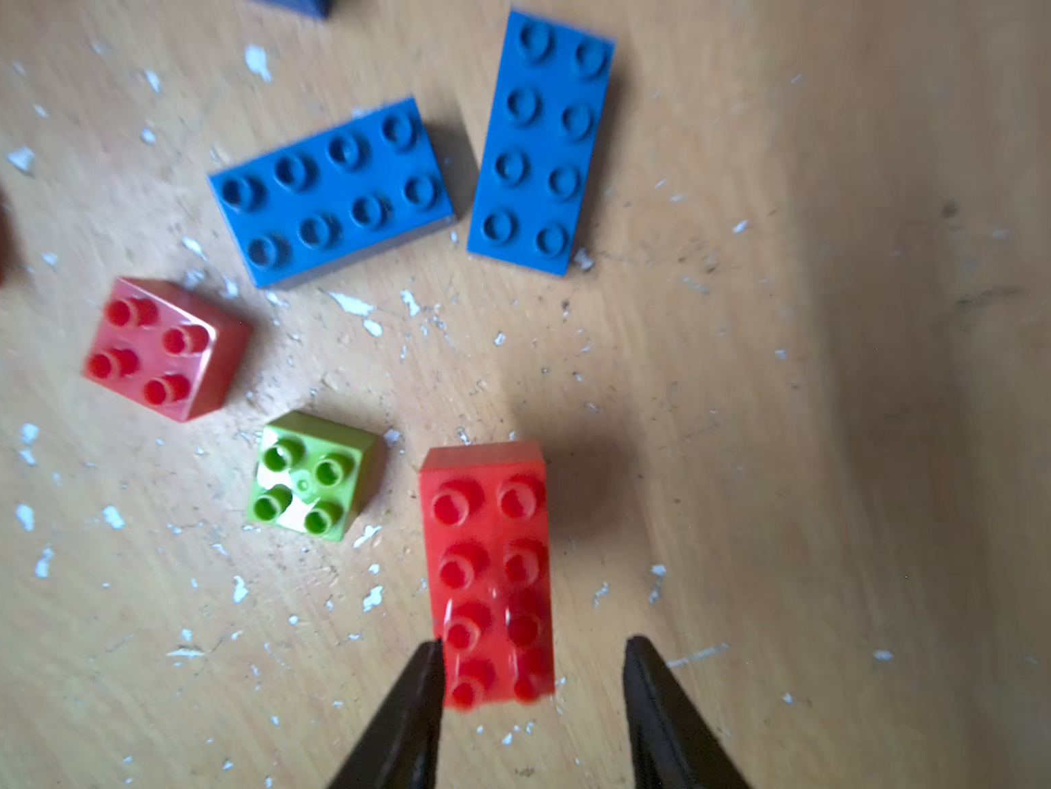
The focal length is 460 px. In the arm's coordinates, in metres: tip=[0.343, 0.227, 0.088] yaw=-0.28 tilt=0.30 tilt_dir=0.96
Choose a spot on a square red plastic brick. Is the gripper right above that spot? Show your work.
Square red plastic brick: pixel (167, 349)
Going straight down, the gripper lands at: (516, 605)
Offset right in the picture: about -0.100 m
Offset up in the picture: about 0.058 m
Picture right, in the arm's axes = (cos(yaw), sin(yaw)) = (cos(-0.28), sin(-0.28)) = (0.961, -0.276)
Picture up, in the arm's axes = (-sin(yaw), cos(yaw)) = (0.276, 0.961)
Move = offset right * picture right + offset up * picture up = -0.100 * (0.961, -0.276) + 0.058 * (0.276, 0.961) = (-0.080, 0.083) m
Goal = tip + move = (0.343, 0.227) + (-0.080, 0.083) = (0.263, 0.310) m
Length of the move = sqrt((-0.080)^2 + 0.083^2) = 0.115 m
Lined up (within 0.02 m)? 0.115 >= 0.02, so no
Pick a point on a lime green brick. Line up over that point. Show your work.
Lime green brick: pixel (317, 454)
Going straight down, the gripper lands at: (516, 605)
Offset right in the picture: about -0.061 m
Offset up in the picture: about 0.026 m
Picture right, in the arm's axes = (cos(yaw), sin(yaw)) = (cos(-0.28), sin(-0.28)) = (0.961, -0.276)
Picture up, in the arm's axes = (-sin(yaw), cos(yaw)) = (0.276, 0.961)
Move = offset right * picture right + offset up * picture up = -0.061 * (0.961, -0.276) + 0.026 * (0.276, 0.961) = (-0.051, 0.042) m
Goal = tip + move = (0.343, 0.227) + (-0.051, 0.042) = (0.292, 0.269) m
Length of the move = sqrt((-0.051)^2 + 0.042^2) = 0.066 m
Lined up before moving (within 0.02 m)? 0.066 >= 0.02, so no
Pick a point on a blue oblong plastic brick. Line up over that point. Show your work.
Blue oblong plastic brick: pixel (552, 80)
Going straight down, the gripper lands at: (516, 605)
Offset right in the picture: about 0.013 m
Offset up in the picture: about 0.128 m
Picture right, in the arm's axes = (cos(yaw), sin(yaw)) = (cos(-0.28), sin(-0.28)) = (0.961, -0.276)
Picture up, in the arm's axes = (-sin(yaw), cos(yaw)) = (0.276, 0.961)
Move = offset right * picture right + offset up * picture up = 0.013 * (0.961, -0.276) + 0.128 * (0.276, 0.961) = (0.048, 0.119) m
Goal = tip + move = (0.343, 0.227) + (0.048, 0.119) = (0.391, 0.346) m
Length of the move = sqrt(0.048^2 + 0.119^2) = 0.128 m
Lined up before moving (within 0.02 m)? 0.128 >= 0.02, so no
